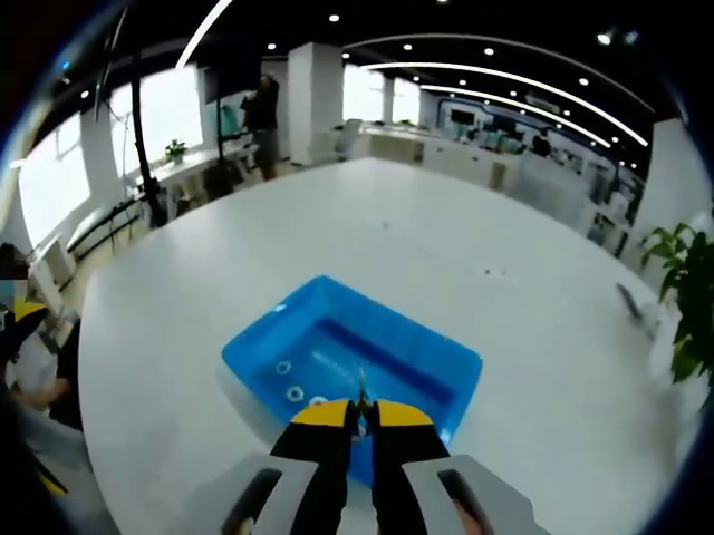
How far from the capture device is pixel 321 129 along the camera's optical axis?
9.728ft

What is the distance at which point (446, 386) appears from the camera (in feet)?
0.62

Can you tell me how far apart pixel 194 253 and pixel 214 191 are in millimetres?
2123

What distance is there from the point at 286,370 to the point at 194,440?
0.12 meters

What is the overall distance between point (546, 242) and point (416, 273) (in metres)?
0.41

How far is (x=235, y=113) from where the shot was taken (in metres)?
1.05

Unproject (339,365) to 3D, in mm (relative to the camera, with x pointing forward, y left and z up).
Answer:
(212, 19, -75)

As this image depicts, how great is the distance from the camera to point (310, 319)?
235mm

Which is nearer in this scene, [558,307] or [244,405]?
[244,405]

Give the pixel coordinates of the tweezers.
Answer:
(359, 390)

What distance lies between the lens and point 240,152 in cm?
149.5

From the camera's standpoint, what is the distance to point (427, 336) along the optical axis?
0.18 metres

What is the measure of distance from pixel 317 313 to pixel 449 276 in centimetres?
19.3

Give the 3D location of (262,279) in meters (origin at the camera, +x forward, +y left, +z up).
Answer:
(0.305, 0.134, 0.007)

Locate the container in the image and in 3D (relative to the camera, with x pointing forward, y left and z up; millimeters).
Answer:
[391, 361], at (214, -29, -73)

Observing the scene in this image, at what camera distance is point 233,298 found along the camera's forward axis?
276 mm

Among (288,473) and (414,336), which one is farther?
(414,336)

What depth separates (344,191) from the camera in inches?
22.77

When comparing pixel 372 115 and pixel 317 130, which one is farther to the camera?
pixel 372 115
